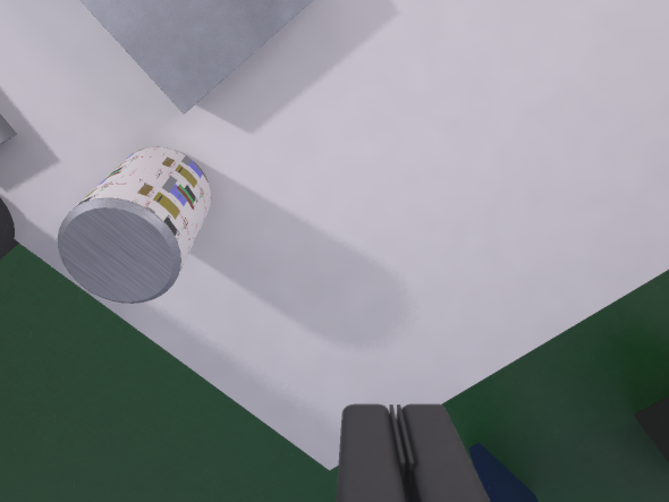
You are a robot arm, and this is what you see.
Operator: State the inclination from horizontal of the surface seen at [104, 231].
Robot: 0°.
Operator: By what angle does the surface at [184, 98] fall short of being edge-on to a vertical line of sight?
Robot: 90°.
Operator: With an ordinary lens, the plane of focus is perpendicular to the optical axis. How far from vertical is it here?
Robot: 61°.
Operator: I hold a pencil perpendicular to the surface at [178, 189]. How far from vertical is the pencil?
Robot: 90°.
